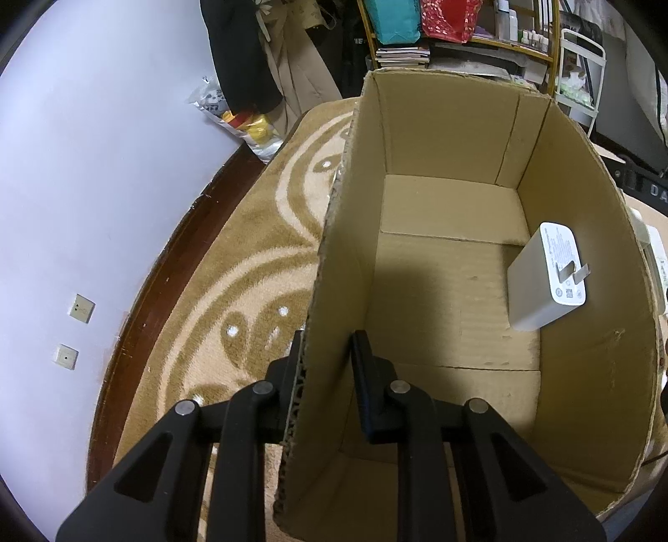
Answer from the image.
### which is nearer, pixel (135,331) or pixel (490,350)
pixel (490,350)

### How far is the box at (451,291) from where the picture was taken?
approximately 171 mm

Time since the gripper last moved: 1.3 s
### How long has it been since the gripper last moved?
1.3 seconds

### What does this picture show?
A black gripper reaches over an open cardboard box holding a white plug-in charger, with a brown patterned rug and a pale wall beside it.

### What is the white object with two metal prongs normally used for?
Charging electronic devices

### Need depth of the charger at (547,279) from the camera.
approximately 105 mm

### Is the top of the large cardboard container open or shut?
It is open.

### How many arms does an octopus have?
An octopus has eight arms.

